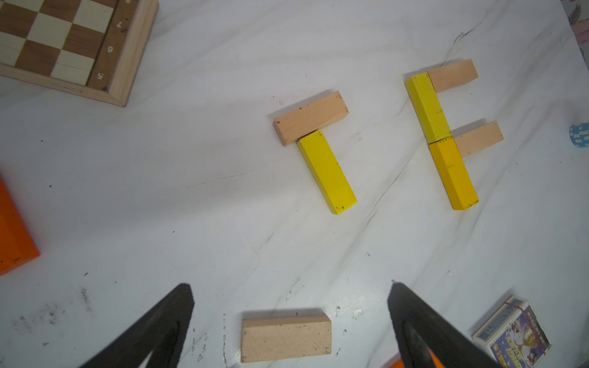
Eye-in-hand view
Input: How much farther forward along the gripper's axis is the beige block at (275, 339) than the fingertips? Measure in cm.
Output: Looks like 4.9cm.
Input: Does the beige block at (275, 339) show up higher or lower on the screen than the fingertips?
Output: In the photo, the beige block at (275, 339) appears lower than the fingertips.
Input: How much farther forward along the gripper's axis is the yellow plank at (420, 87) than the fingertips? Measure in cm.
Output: Looks like 23.8cm.
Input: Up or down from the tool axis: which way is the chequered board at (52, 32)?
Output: For pointing at the chequered board at (52, 32), the required vertical shift in the gripper's own frame is up.
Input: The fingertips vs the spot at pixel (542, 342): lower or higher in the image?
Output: In the image, the fingertips appear higher than the spot at pixel (542, 342).
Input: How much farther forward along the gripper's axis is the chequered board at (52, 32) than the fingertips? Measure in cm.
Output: Looks like 15.0cm.
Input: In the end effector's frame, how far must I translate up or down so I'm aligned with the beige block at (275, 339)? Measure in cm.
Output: For the arm to point straight at the beige block at (275, 339), its up/down shift in the end effector's frame is 12.8cm down.
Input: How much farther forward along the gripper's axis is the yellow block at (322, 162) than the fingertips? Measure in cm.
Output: Looks like 15.2cm.
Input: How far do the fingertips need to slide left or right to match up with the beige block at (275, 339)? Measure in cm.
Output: Roughly 1.6cm to the left for the beige block at (275, 339).
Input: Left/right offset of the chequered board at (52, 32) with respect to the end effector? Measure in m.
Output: From here, 0.207m to the left.
